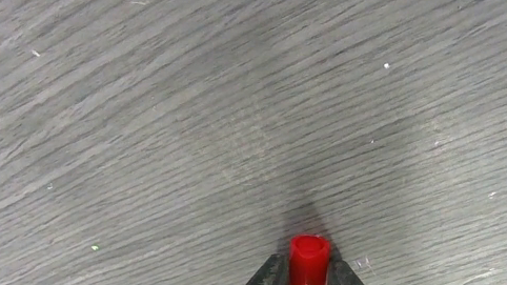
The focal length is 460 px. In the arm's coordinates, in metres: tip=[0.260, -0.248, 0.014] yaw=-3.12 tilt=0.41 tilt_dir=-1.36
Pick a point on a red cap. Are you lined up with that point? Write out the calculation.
Red cap: at (309, 246)
Going straight down, the gripper lands at: (306, 264)
Offset right in the image ≈ 0.002 m
Offset up in the image ≈ 0.010 m
Image right, in the arm's axes = (cos(yaw), sin(yaw)) = (cos(-3.12), sin(-3.12)) = (-1.000, -0.022)
Image up, in the arm's axes = (-sin(yaw), cos(yaw)) = (0.022, -1.000)
Move = offset right × image right + offset up × image up = 0.002 × (-1.000, -0.022) + 0.010 × (0.022, -1.000) = (-0.002, -0.010) m
Target = tip + move = (0.260, -0.248) + (-0.002, -0.010) = (0.258, -0.258) m
Distance to move = √((-0.002)² + (-0.010)²) = 0.010 m
Lined up (within 0.02 m)? 0.010 < 0.02, so yes
